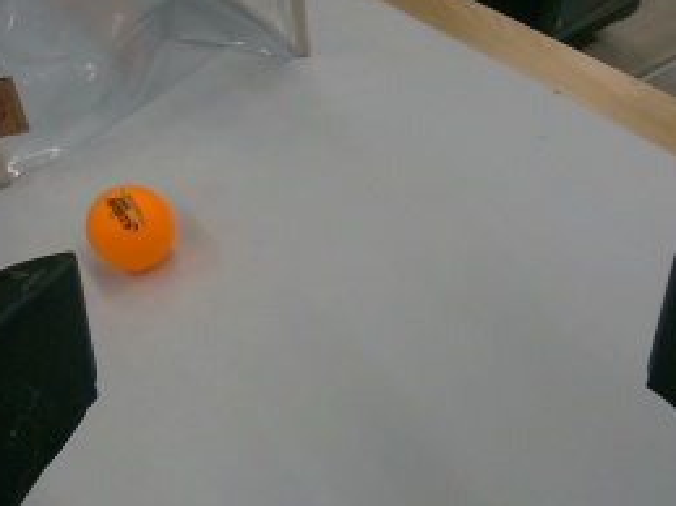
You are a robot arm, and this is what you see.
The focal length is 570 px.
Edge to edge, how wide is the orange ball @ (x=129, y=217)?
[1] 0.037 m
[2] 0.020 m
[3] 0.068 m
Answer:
[1]
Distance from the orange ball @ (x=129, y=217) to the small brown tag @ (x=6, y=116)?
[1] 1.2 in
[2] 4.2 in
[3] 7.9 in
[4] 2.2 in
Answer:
[2]
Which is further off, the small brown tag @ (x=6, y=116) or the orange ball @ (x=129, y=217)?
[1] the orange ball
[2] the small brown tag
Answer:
[2]
